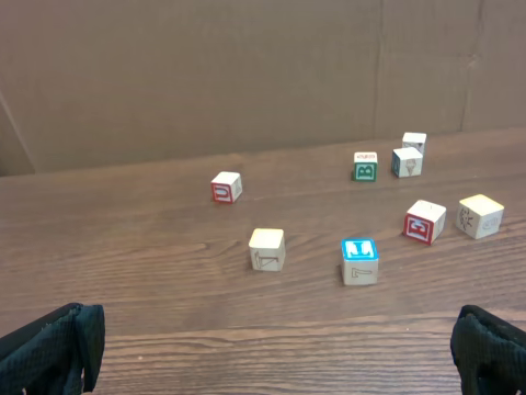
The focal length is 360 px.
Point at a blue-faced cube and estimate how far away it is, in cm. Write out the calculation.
Location: (362, 257)
Endpoints: (360, 238), (360, 284)
Span in the image = 284 - 238 = 46 px
Actual span ~ 4.2 cm
Distance = focal length * actual span / span in the image = 360 * 4.2 / 46 = 32.9 cm
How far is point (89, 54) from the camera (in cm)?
56.1
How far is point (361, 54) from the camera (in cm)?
54.2
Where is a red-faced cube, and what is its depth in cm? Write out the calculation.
Location: (424, 219)
Endpoints: (418, 240), (430, 203)
Span in the image = sqrt((430 - 418)**2 + (240 - 203)**2) = 39 px
Actual span ~ 3.9 cm
Distance = focal length * actual span / span in the image = 360 * 3.9 / 39 = 36.0 cm
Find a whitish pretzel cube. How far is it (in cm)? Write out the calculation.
Location: (480, 212)
Endpoints: (469, 235), (488, 197)
Span in the image = sqrt((488 - 469)**2 + (235 - 197)**2) = 42 px
Actual span ~ 4.4 cm
Distance = focal length * actual span / span in the image = 360 * 4.4 / 42 = 37.7 cm
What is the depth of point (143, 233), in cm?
43.5
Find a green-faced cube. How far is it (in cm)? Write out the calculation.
Location: (366, 158)
Endpoints: (365, 153), (365, 181)
Span in the image = 181 - 153 = 28 px
Actual span ~ 3.8 cm
Distance = focal length * actual span / span in the image = 360 * 3.8 / 28 = 48.9 cm
